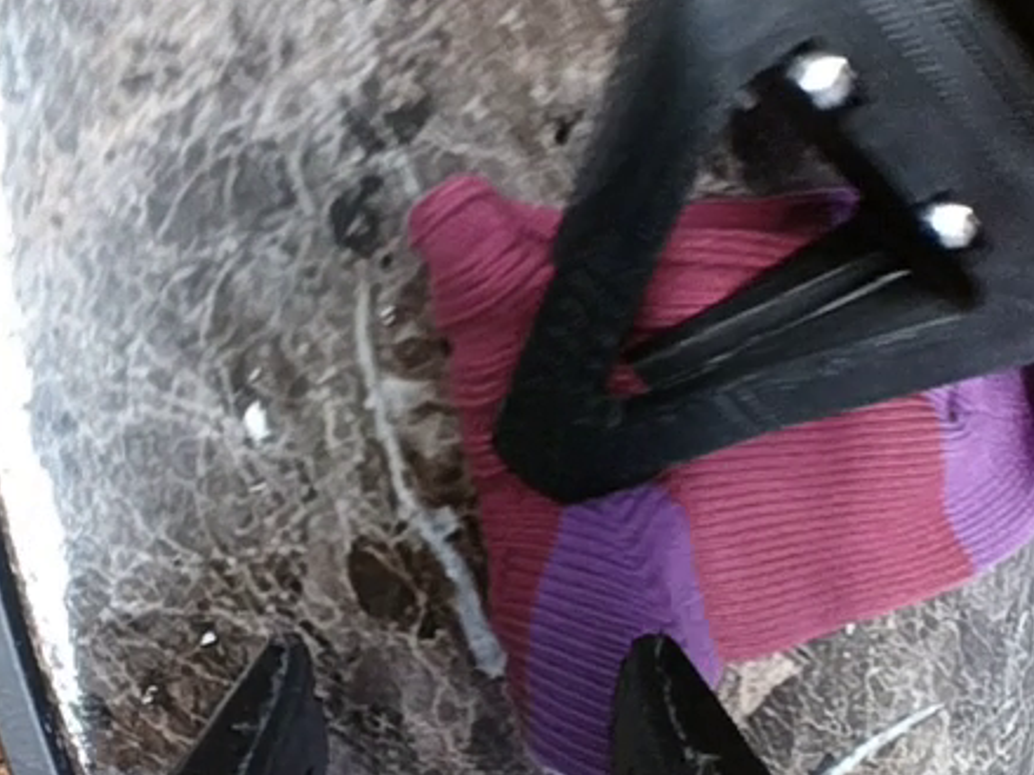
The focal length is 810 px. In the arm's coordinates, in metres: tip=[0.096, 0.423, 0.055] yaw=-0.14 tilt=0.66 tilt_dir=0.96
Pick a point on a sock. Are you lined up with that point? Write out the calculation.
Sock: at (799, 533)
Going straight down, the gripper lands at: (377, 583)
Gap right in the picture ≈ 0.069 m
Gap up in the picture ≈ 0.006 m
Picture right, in the arm's axes = (cos(yaw), sin(yaw)) = (cos(-0.14), sin(-0.14)) = (0.990, -0.140)
Picture up, in the arm's axes = (-sin(yaw), cos(yaw)) = (0.140, 0.990)
Move = gap right × picture right + gap up × picture up = 0.069 × (0.990, -0.140) + 0.006 × (0.140, 0.990) = (0.069, -0.004) m
New position = tip + move = (0.096, 0.423) + (0.069, -0.004) = (0.165, 0.419) m
Length of the move = √(0.069² + (-0.004)²) = 0.069 m
Lined up (within 0.02 m)? 0.069 ≥ 0.02, so no
